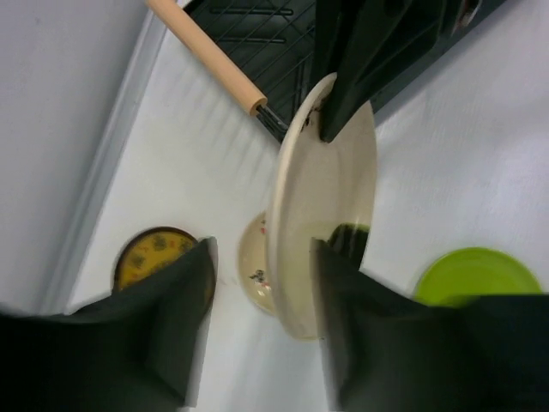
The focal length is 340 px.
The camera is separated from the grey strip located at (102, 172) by 53.1 cm.
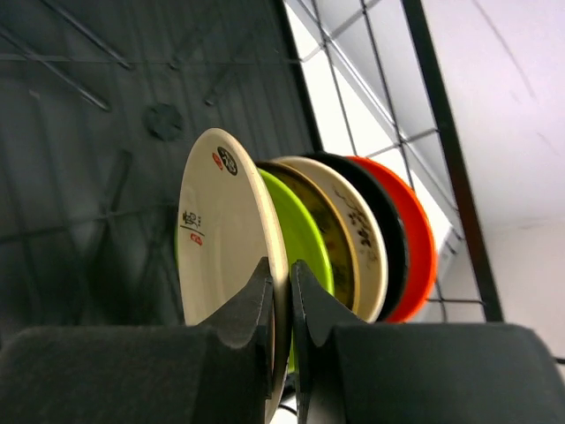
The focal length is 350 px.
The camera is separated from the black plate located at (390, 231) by 23.4 cm.
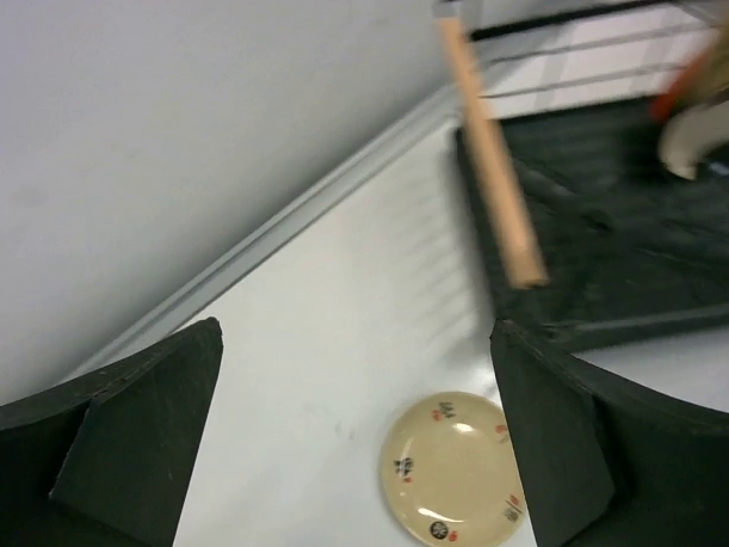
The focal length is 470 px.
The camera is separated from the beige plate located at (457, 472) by 47.3 cm.
